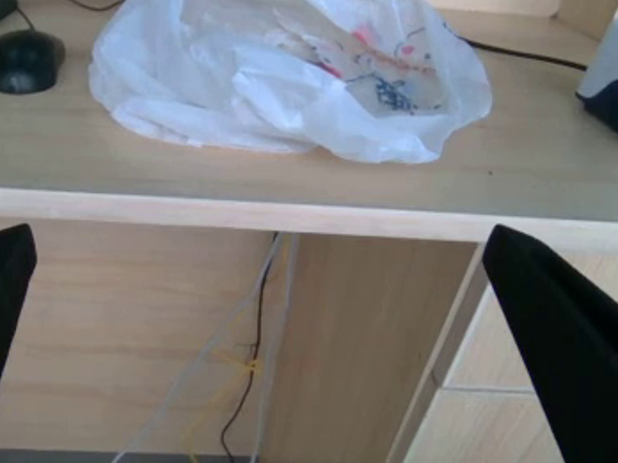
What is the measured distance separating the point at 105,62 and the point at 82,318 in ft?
2.118

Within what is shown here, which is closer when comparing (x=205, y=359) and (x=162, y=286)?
(x=162, y=286)

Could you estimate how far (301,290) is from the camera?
85.6 cm

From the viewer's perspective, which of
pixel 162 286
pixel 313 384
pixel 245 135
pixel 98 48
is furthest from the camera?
pixel 162 286

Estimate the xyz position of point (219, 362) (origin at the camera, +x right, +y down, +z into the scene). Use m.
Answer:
(-0.168, 0.241, 1.020)

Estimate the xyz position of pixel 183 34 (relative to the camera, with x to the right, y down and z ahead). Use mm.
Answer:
(-83, -127, 371)

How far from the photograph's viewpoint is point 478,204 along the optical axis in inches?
14.24

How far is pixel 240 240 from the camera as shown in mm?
890

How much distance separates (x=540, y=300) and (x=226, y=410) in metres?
1.055

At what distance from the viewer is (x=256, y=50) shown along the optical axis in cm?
31.7

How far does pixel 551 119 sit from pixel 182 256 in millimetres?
564

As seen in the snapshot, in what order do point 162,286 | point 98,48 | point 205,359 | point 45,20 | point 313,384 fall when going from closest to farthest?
1. point 98,48
2. point 45,20
3. point 313,384
4. point 162,286
5. point 205,359

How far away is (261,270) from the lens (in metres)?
0.907

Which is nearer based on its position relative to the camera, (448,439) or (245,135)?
(245,135)

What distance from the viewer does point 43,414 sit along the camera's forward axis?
1.060 metres

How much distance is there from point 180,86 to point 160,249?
1.791 ft

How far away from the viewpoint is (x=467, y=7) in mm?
809

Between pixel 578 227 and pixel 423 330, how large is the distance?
0.478 feet

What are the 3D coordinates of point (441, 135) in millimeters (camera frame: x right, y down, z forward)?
(78, -58, 373)

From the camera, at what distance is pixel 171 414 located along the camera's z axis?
108.8 cm

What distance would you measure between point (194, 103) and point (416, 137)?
0.136 m

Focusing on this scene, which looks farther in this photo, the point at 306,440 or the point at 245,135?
the point at 306,440

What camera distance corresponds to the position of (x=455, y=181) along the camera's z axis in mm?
383
